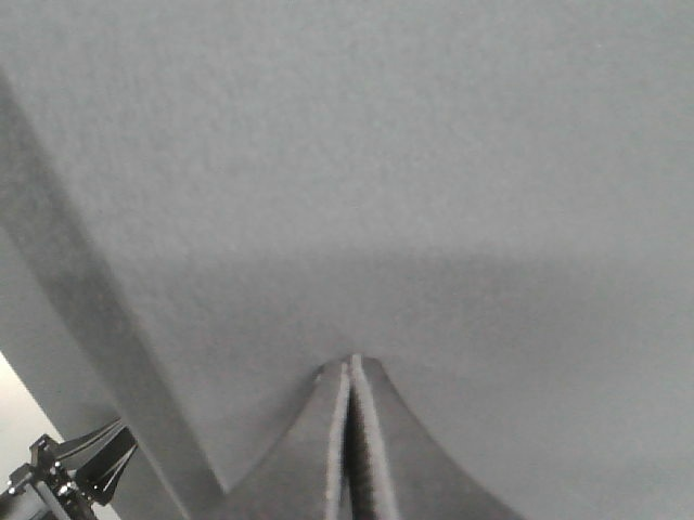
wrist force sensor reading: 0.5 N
Query: Between the spot at (367, 124) and the spot at (476, 478), which is nearer the lens?
Result: The spot at (367, 124).
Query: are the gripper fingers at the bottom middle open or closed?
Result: they look closed, or very nearly so.
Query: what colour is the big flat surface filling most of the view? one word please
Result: grey
Query: Tell me if the flat matte grey panel at pixel (380, 163) is nearer to the camera than 0.07 meters. Write 1 for yes and 0 for no.
Result: 0
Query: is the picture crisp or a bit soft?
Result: it's a bit soft, without much sharp detail.
Query: How far into the scene is the spot at (529, 211), counting from the camera?
Result: ~0.120 meters.
Query: Not the pixel distance, the real one: how far is the spot at (367, 124) from the spot at (529, 211)?
Result: ~0.045 meters.
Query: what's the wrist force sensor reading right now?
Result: 0.5 N
